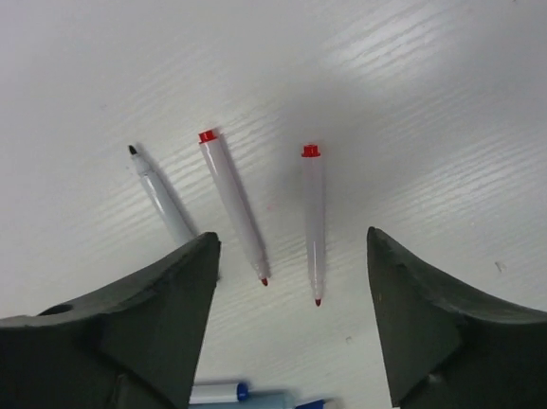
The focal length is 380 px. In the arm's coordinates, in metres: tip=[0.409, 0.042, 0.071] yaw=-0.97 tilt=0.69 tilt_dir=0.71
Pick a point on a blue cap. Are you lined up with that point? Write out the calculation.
Blue cap: at (241, 389)
Spot straight below the gripper: (303, 209)
Error right in the image ≈ -0.039 m
Error up in the image ≈ -0.112 m
Image right, in the arm's axes = (cos(yaw), sin(yaw)) = (cos(-0.97), sin(-0.97)) = (0.565, -0.825)
Image up, in the arm's axes = (-sin(yaw), cos(yaw)) = (0.825, 0.565)
Move = error right × image right + error up × image up = -0.039 × (0.565, -0.825) + (-0.112) × (0.825, 0.565) = (-0.114, -0.031) m
Goal = tip + move = (0.409, 0.042) + (-0.114, -0.031) = (0.295, 0.011) m
Distance to move = √((-0.114)² + (-0.031)²) = 0.118 m
Lined up (within 0.02 m)? 0.118 ≥ 0.02, so no
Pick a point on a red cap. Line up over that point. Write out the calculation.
Red cap: at (310, 150)
Spot straight below the gripper: (303, 209)
Error right in the image ≈ 0.004 m
Error up in the image ≈ 0.031 m
Image right, in the arm's axes = (cos(yaw), sin(yaw)) = (cos(-0.97), sin(-0.97)) = (0.565, -0.825)
Image up, in the arm's axes = (-sin(yaw), cos(yaw)) = (0.825, 0.565)
Move = error right × image right + error up × image up = 0.004 × (0.565, -0.825) + 0.031 × (0.825, 0.565) = (0.028, 0.014) m
Goal = tip + move = (0.409, 0.042) + (0.028, 0.014) = (0.437, 0.056) m
Distance to move = √(0.028² + 0.014²) = 0.031 m
Lined up to begin with (within 0.02 m)? 0.031 ≥ 0.02, so no
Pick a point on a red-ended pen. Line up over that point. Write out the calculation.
Red-ended pen: at (211, 148)
Spot straight below the gripper: (303, 209)
Error right in the image ≈ -0.046 m
Error up in the image ≈ 0.032 m
Image right, in the arm's axes = (cos(yaw), sin(yaw)) = (cos(-0.97), sin(-0.97)) = (0.565, -0.825)
Image up, in the arm's axes = (-sin(yaw), cos(yaw)) = (0.825, 0.565)
Move = error right × image right + error up × image up = -0.046 × (0.565, -0.825) + 0.032 × (0.825, 0.565) = (0.000, 0.056) m
Goal = tip + move = (0.409, 0.042) + (0.000, 0.056) = (0.409, 0.098) m
Distance to move = √(0.000² + 0.056²) = 0.056 m
Lined up to begin with (within 0.02 m)? 0.056 ≥ 0.02, so no
